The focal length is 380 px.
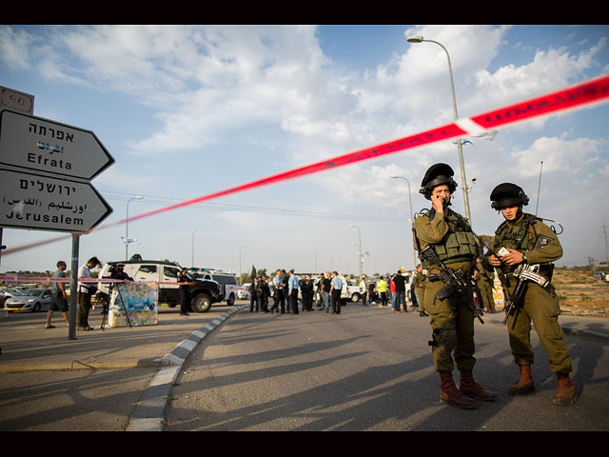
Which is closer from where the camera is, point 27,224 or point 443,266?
point 443,266

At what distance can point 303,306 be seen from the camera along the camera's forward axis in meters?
19.8

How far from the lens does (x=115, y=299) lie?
10227 mm

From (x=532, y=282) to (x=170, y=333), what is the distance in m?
6.93

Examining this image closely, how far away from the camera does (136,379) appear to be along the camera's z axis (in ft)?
13.8

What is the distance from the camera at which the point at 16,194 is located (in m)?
4.69

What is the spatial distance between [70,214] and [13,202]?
804mm

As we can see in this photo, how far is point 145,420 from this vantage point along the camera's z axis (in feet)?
9.42

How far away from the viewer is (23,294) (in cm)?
2159

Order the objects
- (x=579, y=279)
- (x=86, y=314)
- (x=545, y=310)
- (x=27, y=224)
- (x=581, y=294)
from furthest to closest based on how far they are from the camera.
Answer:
(x=579, y=279) → (x=581, y=294) → (x=86, y=314) → (x=27, y=224) → (x=545, y=310)

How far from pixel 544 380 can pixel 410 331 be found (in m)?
4.72

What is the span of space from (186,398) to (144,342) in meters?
3.70

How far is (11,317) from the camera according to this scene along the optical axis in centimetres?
1686

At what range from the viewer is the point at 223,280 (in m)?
27.0

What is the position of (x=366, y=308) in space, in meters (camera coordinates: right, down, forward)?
(3.31, 4.27, 20.42)

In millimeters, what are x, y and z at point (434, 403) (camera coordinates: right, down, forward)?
(1114, 1498, 3295)

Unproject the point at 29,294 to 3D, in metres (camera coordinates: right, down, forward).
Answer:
(-15.47, 3.71, 21.58)

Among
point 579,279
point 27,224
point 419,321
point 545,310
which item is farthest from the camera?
point 579,279

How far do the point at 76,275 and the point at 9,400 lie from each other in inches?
136

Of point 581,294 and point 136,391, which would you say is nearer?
point 136,391

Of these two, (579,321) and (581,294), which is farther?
(581,294)

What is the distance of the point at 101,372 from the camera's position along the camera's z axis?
451 cm

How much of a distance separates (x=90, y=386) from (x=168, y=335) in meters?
3.96
